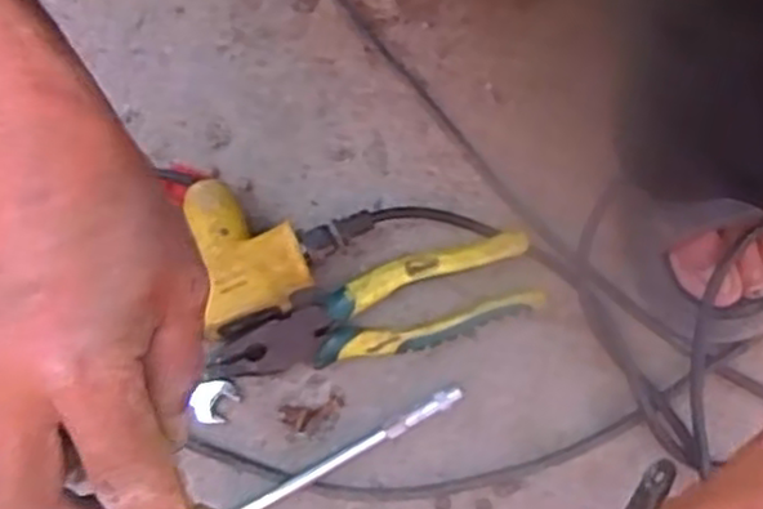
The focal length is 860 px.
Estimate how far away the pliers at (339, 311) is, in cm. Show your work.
Opposite edges: (208, 377), (542, 293)
Actual span parallel to the image plane ≈ 19.9 cm
Span in the image = √((542 - 208)² + (377 - 293)²) = 344 px
Depth = focal length × actual span / span in the image = 860 × 19.9 / 344 = 49.8 cm
